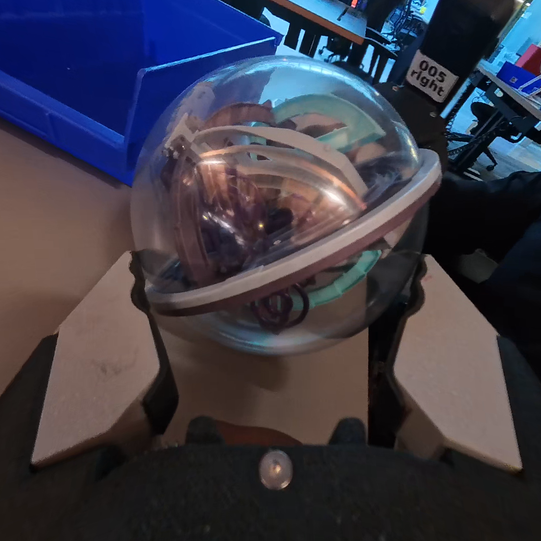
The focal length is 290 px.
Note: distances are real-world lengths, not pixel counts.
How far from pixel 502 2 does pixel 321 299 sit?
220 mm

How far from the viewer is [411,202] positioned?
93mm

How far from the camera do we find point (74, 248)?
8.23 inches

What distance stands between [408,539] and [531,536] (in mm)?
22

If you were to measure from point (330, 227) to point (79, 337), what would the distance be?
82 mm

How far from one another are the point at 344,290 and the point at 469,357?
0.149 ft

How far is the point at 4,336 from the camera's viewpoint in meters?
0.16

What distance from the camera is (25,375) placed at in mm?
72

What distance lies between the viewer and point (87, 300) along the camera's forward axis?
0.10m

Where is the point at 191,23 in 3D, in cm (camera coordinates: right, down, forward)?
(-10.9, -34.3, 39.9)

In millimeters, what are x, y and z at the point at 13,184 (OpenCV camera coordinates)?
(-198, -67, 227)

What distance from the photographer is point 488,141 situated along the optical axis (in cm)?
259.2

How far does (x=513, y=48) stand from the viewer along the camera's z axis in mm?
4311

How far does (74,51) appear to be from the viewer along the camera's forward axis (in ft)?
1.14

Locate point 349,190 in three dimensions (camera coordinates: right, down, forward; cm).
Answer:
(2.8, -2.9, 10.1)

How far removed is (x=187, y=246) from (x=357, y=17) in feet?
8.78

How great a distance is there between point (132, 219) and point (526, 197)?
1.474ft

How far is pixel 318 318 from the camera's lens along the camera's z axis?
0.11 m
